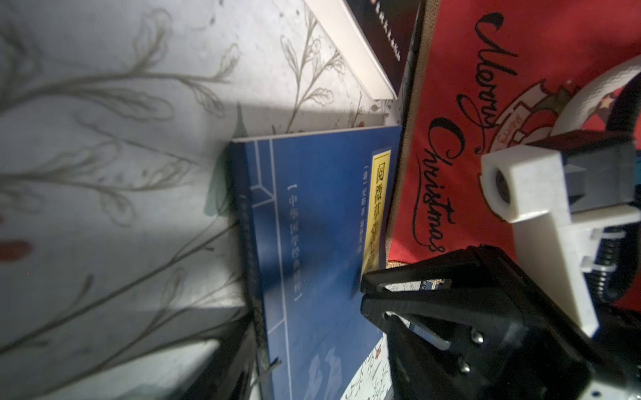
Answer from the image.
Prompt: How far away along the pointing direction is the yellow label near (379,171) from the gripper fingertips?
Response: 8.0 centimetres more.

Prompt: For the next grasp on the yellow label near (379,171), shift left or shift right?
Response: Right for the yellow label near (379,171).

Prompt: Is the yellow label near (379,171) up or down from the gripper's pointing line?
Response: You'd move up.

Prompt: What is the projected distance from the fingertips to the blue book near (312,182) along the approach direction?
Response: About 2.5 centimetres, forward only.

